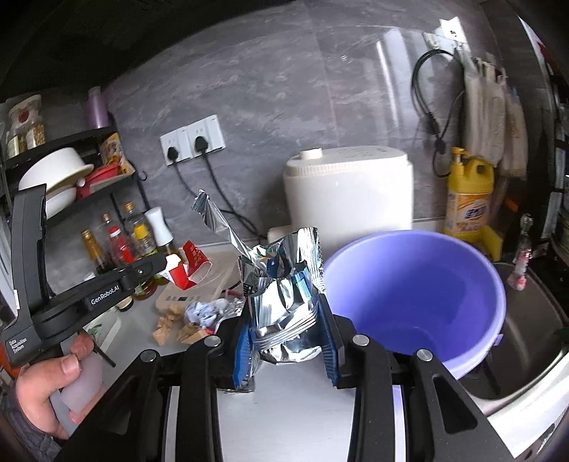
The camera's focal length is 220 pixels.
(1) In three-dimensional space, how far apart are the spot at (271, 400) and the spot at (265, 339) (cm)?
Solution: approx. 23 centimetres
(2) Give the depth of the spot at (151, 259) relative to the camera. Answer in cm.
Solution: approx. 18 centimetres
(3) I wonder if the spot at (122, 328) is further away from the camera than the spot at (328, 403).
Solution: yes
